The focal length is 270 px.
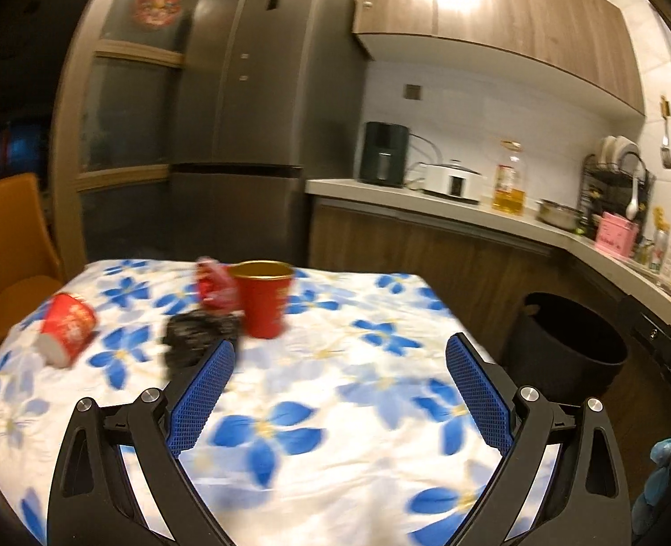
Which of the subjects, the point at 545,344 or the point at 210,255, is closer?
the point at 545,344

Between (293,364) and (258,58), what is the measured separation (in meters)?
1.016

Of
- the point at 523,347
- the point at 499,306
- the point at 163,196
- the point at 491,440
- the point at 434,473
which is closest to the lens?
the point at 491,440

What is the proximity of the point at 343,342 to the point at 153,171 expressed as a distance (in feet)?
4.109

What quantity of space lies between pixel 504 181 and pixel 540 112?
0.565m

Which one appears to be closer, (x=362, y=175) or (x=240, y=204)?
(x=240, y=204)

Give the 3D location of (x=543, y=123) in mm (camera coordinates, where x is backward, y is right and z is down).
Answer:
(-958, 1112, -790)

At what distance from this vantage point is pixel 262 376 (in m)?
0.267

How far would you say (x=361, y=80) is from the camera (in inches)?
46.06

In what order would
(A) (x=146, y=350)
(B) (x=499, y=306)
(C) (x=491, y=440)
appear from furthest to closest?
1. (B) (x=499, y=306)
2. (A) (x=146, y=350)
3. (C) (x=491, y=440)

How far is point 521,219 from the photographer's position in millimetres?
789

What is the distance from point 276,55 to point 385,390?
3.355ft

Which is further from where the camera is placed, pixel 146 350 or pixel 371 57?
pixel 371 57

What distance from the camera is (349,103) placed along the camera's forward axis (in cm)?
112.3

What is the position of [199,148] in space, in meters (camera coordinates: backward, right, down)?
(-0.949, -0.573, -0.516)

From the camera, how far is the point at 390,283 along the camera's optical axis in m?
0.565

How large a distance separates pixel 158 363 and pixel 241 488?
171mm

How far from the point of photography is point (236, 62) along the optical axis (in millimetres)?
762

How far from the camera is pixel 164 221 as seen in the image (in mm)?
1183

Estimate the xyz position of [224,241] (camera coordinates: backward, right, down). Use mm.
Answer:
(-1044, -458, -128)

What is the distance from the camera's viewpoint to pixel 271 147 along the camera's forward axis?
2.749ft

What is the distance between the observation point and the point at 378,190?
889mm

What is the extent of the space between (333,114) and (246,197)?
0.504m
